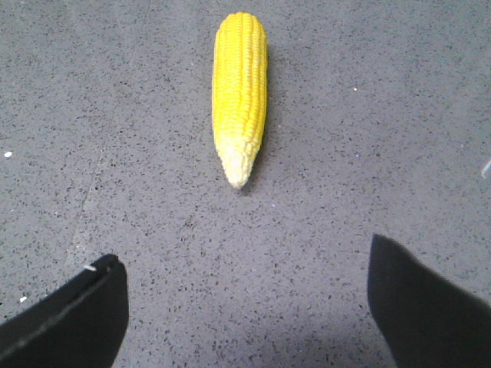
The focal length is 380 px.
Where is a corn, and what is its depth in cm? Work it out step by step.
Location: (239, 97)
Opposite edges: (212, 99), (266, 100)
Apparent span = sqrt((266 - 212)**2 + (100 - 99)**2) = 54 px
True span ~ 4.5 cm
Distance from the camera = focal length * true span / apparent span = 380 * 4.5 / 54 = 31.7 cm
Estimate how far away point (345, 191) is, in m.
0.30
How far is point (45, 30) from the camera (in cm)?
42.5
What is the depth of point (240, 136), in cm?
28.7
